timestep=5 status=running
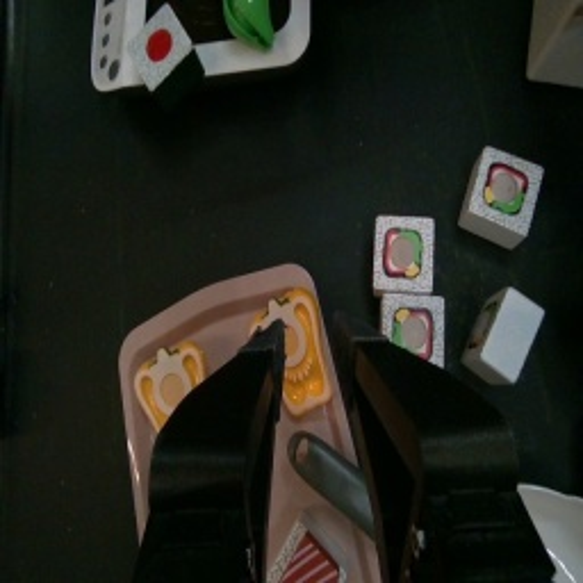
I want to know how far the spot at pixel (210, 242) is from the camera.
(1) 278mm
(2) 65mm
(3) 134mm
1
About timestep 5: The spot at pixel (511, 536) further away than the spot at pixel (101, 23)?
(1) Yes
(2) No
2
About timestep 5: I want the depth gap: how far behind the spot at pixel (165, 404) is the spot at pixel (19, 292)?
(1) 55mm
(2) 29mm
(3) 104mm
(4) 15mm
1
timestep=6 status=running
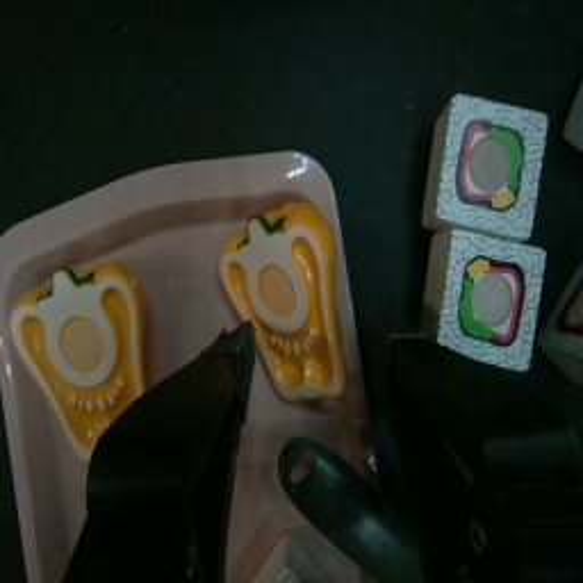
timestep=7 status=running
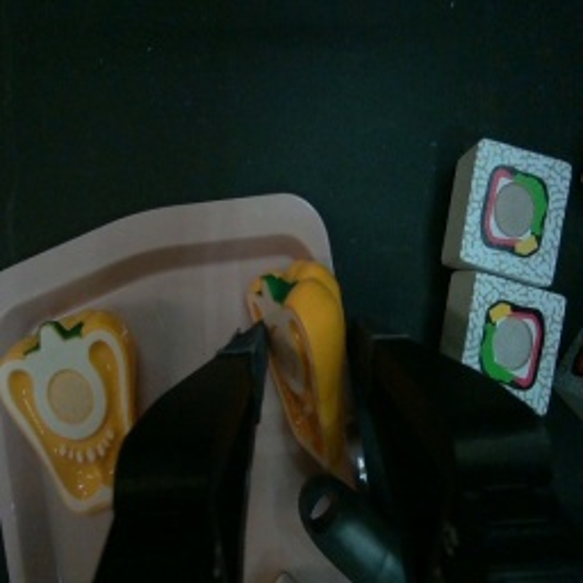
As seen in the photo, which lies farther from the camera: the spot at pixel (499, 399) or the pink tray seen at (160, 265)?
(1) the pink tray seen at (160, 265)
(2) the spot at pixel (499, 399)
1
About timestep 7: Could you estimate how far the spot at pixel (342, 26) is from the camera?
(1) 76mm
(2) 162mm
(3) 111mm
2
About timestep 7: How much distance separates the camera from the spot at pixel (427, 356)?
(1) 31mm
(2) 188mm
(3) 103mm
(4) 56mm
3
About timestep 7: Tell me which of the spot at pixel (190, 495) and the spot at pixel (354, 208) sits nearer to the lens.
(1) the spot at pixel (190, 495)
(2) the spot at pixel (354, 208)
1
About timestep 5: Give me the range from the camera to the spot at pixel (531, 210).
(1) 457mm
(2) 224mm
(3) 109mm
2
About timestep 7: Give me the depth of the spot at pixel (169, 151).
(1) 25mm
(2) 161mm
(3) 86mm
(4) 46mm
2
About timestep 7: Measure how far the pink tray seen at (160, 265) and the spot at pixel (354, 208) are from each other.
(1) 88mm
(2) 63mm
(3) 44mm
1
